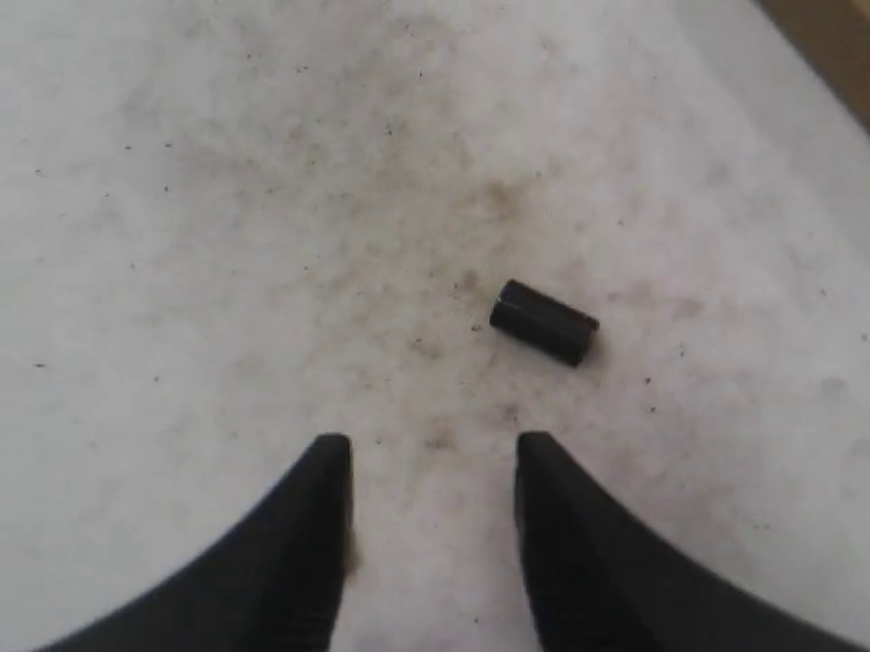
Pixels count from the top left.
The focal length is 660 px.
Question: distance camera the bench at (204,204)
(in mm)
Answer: 245 mm

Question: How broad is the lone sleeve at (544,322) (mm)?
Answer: 17 mm

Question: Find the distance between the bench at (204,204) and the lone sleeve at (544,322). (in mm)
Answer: 131 mm

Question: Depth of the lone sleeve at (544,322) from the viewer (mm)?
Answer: 211 mm

